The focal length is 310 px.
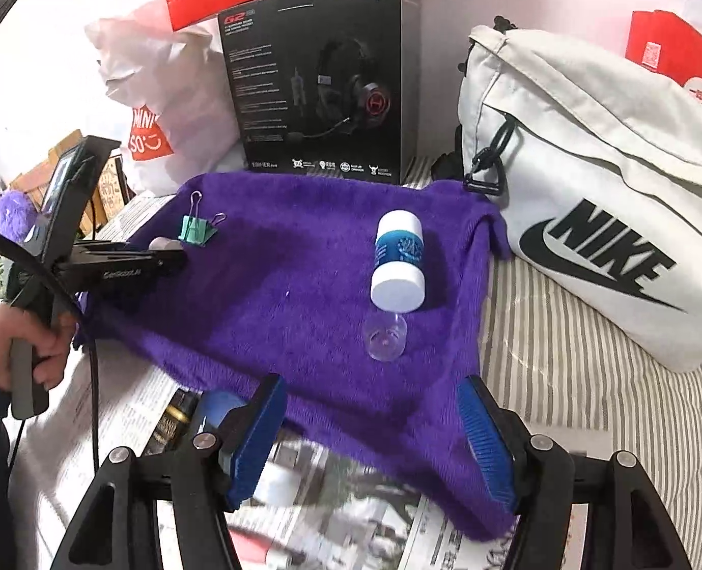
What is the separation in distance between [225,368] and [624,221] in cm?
26.3

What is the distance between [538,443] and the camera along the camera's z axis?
6.5cm

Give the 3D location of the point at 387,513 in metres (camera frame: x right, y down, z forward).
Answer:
(0.017, 0.120, 0.132)

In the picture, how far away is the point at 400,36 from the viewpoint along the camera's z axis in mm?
217

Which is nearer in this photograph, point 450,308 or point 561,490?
point 561,490

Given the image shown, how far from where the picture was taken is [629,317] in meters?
0.165

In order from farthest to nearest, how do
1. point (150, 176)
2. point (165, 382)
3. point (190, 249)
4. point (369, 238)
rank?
point (150, 176) > point (190, 249) > point (369, 238) > point (165, 382)

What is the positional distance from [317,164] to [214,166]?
0.492ft

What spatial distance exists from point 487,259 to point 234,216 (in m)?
0.260

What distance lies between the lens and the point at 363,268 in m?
0.248

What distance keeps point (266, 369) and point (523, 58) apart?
27.9 centimetres

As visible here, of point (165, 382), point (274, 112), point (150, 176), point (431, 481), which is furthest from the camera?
point (150, 176)

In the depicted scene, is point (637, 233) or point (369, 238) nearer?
point (637, 233)

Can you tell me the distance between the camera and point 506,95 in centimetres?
17.9

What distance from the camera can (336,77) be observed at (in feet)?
0.878

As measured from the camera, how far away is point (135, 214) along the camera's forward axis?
0.385 meters

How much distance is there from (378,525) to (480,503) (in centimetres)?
5.6

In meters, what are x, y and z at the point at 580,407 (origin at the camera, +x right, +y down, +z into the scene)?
(0.151, 0.080, 0.154)

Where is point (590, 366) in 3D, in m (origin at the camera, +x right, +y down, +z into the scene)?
(0.173, 0.058, 0.173)

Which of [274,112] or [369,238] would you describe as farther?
[274,112]

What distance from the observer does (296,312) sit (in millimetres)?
225

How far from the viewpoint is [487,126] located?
0.198 metres
